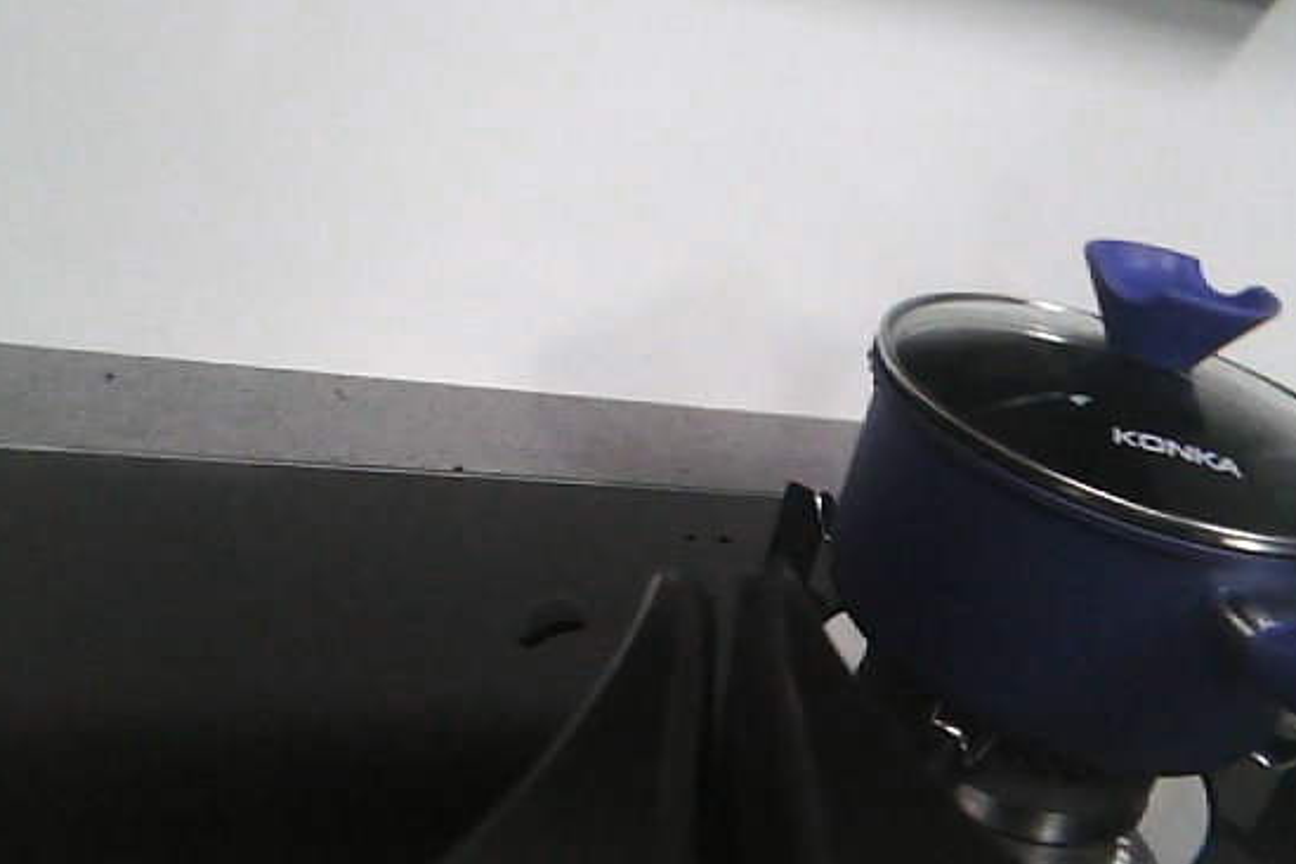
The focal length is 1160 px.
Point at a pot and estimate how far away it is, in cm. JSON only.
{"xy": [1108, 537], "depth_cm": 30.6}
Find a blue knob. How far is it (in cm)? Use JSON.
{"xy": [1169, 319], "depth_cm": 34.3}
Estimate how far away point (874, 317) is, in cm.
64.6
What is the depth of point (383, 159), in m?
0.55
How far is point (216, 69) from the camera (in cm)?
51.0
